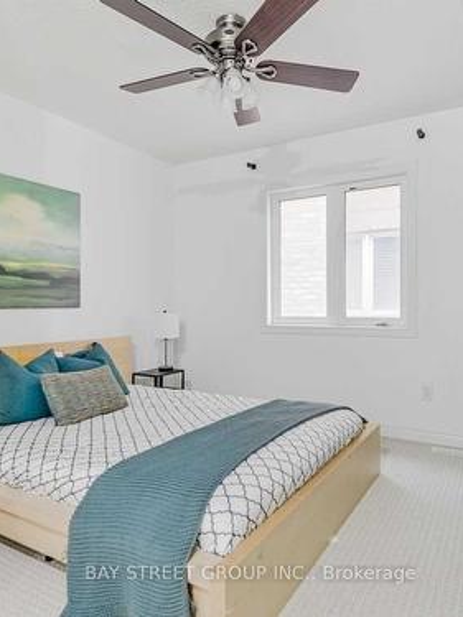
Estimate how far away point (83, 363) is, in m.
2.943
